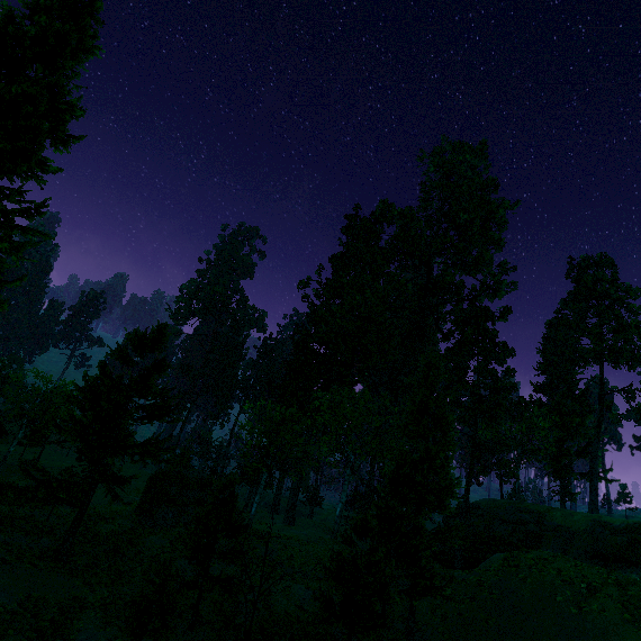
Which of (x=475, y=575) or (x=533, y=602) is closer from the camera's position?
(x=533, y=602)

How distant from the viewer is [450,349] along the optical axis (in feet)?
146

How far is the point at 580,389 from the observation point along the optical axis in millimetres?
55557

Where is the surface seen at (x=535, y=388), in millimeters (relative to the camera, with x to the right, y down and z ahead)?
(32211, 10441, 54855)

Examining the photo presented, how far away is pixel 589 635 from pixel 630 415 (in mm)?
75525

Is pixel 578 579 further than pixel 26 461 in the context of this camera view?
No

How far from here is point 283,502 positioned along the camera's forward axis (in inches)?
2662

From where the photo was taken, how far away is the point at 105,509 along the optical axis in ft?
106

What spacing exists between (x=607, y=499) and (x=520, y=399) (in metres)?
52.0

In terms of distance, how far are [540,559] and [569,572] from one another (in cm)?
168

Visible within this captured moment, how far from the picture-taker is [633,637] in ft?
46.9

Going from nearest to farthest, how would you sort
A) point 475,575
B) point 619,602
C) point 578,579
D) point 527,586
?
1. point 619,602
2. point 578,579
3. point 527,586
4. point 475,575

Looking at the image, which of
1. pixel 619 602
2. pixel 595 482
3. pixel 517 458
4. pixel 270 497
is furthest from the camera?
pixel 270 497

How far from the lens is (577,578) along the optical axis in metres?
17.8

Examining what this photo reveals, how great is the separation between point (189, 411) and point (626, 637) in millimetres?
59634

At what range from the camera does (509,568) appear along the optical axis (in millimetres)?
20196

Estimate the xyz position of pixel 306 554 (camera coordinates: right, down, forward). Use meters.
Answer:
(-1.13, 17.82, 26.45)

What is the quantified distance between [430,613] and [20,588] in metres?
22.0

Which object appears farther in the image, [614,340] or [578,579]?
[614,340]

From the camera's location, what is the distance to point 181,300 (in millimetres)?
69209

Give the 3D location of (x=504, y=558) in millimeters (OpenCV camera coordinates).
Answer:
(11010, 14396, 21448)

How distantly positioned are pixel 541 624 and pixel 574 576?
114 inches

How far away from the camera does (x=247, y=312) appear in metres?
76.8
